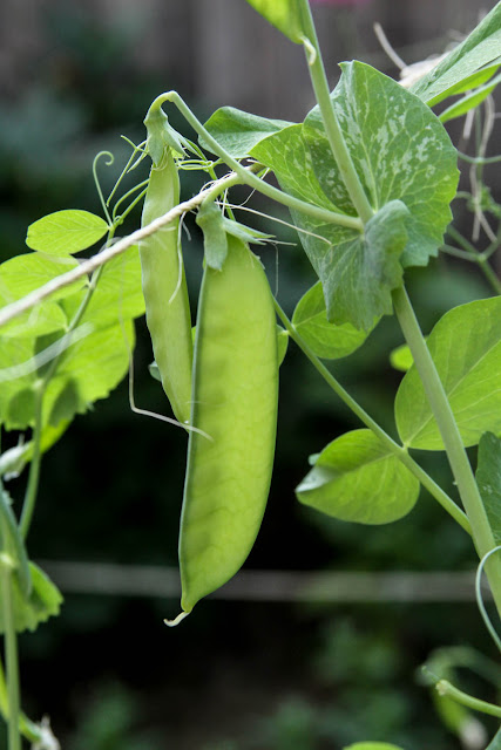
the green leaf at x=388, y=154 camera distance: 27 centimetres
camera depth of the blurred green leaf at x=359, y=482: 33 centimetres
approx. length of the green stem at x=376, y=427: 7 centimetres
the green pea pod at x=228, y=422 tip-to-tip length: 8 centimetres
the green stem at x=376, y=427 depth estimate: 31 centimetres
